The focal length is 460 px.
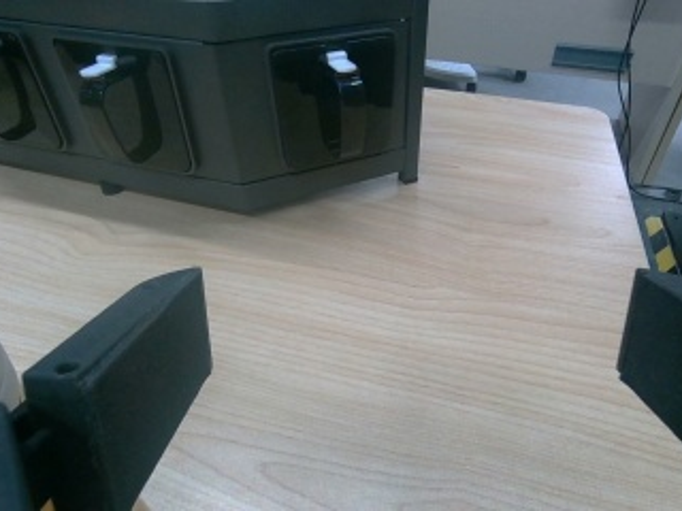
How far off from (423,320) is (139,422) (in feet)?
0.68

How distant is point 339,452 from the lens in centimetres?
20.4

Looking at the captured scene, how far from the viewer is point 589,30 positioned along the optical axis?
1.22 metres

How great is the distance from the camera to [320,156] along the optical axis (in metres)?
0.33

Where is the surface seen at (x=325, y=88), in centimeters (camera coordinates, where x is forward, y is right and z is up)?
(29.1, -1.0, 10.5)

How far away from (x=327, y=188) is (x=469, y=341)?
16.2 cm

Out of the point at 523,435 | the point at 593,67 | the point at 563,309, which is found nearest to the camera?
the point at 523,435

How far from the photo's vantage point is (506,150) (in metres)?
0.42

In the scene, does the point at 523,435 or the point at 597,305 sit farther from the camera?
the point at 597,305

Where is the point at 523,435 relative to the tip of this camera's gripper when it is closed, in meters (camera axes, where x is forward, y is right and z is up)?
(0.094, 0.067, -0.076)

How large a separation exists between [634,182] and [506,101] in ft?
3.83

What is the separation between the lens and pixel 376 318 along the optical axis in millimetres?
265

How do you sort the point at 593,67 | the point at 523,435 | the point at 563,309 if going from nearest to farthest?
the point at 523,435
the point at 563,309
the point at 593,67

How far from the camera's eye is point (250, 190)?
1.078 feet

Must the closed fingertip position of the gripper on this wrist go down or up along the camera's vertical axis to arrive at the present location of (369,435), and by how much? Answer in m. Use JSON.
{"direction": "down", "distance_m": 0.075}

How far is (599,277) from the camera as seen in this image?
28.3 centimetres

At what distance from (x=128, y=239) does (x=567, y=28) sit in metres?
1.36

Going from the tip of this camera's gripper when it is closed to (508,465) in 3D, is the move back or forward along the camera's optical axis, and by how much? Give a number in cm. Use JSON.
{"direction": "forward", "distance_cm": 8.4}

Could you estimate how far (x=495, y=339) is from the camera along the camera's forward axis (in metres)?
0.25

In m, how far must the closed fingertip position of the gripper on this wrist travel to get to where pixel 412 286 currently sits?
0.18

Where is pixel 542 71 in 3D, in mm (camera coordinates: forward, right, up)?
(1345, 604, 553)

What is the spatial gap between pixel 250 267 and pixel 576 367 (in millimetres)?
200

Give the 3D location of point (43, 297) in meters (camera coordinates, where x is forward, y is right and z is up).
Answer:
(0.288, -0.177, -0.025)

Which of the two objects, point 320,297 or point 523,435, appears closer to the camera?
point 523,435

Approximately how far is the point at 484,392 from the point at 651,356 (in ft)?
0.49

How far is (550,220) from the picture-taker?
0.33m

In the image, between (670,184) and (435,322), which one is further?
(670,184)
